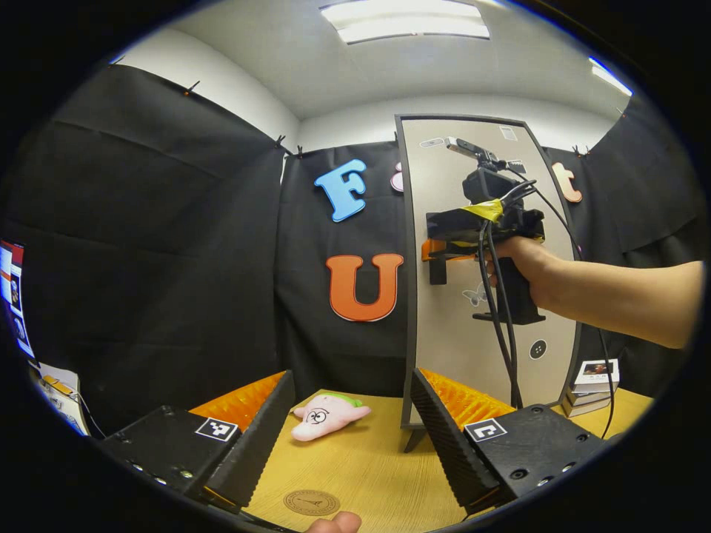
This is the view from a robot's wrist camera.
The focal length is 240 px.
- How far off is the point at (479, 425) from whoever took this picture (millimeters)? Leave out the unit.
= 64
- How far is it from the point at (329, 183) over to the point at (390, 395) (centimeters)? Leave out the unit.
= 106.5
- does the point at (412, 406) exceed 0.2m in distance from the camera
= Yes
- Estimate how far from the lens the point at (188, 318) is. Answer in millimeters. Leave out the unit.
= 632
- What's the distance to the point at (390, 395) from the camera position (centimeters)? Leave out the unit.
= 76.5
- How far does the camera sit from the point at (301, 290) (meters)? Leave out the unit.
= 0.941
